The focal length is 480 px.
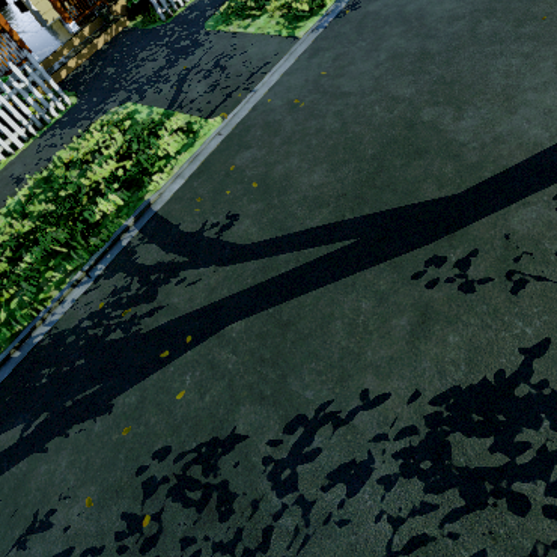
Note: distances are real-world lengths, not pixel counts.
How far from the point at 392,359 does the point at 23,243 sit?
5935 millimetres

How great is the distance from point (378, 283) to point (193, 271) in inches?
89.5

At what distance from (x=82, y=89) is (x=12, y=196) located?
3.08 m

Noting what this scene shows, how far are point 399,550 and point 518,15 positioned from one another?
21.8ft

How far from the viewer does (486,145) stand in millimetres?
5088

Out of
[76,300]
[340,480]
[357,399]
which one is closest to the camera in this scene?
[340,480]

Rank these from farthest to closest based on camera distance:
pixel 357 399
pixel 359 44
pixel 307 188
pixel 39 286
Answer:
pixel 359 44, pixel 39 286, pixel 307 188, pixel 357 399

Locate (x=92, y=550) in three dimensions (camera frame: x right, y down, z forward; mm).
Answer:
(-1514, 2221, 4296)

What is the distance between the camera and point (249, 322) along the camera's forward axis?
5.00 meters

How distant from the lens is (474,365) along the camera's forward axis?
384cm

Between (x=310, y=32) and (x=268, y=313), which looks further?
(x=310, y=32)

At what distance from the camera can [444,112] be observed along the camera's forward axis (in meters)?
5.65

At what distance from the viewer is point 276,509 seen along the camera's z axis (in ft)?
12.7

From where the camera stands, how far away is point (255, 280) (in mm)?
5299

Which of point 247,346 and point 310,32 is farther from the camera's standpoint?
point 310,32

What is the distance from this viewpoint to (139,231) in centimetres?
670

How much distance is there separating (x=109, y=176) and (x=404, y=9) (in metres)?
5.46

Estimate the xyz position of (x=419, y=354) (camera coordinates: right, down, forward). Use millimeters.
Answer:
(1208, 633, 4077)

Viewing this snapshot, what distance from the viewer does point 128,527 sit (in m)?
4.28

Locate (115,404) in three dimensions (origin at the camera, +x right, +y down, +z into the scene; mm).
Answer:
(-1620, 1238, 5095)

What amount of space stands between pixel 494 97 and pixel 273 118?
3.10 metres

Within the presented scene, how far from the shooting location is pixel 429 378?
3.93 metres

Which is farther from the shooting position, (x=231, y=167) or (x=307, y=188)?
(x=231, y=167)
